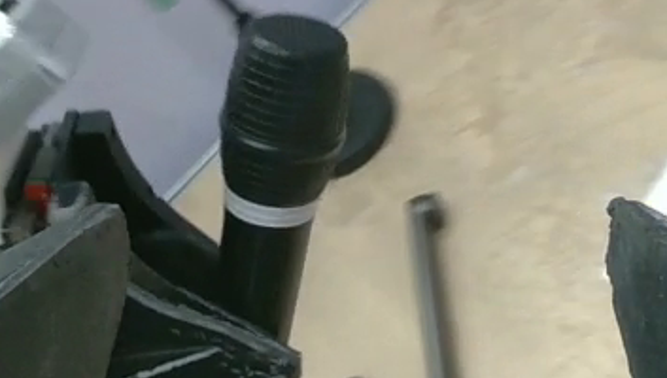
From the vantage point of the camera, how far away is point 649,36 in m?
0.602

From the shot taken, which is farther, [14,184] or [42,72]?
[14,184]

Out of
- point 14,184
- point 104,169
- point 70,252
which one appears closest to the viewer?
point 70,252

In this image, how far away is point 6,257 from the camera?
4.63 inches

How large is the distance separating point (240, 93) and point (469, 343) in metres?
0.332

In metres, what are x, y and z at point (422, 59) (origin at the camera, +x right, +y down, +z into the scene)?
(0.079, -0.114, 0.714)

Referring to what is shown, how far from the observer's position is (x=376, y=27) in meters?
0.770

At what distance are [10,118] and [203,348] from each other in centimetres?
11.4

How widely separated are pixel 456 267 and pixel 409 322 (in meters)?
0.051

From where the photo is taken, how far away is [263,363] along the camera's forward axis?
0.328 meters

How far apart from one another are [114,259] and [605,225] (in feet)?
1.516

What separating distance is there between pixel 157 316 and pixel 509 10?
0.485 meters

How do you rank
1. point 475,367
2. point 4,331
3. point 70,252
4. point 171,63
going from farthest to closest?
1. point 171,63
2. point 475,367
3. point 70,252
4. point 4,331

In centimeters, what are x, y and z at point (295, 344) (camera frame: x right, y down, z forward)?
(-2.8, 11.5, 62.9)

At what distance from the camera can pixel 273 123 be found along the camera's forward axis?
0.275 metres

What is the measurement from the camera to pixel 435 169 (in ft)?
2.115

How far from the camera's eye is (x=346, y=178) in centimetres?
68.9

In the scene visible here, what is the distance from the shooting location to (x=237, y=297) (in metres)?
0.324

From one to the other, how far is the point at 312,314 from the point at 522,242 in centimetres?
17.0

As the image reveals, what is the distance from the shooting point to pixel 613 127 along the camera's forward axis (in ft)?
1.902

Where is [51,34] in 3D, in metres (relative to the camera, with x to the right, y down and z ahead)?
(-0.088, -0.049, 0.258)

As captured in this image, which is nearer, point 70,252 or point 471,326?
point 70,252

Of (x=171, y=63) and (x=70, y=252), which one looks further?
(x=171, y=63)
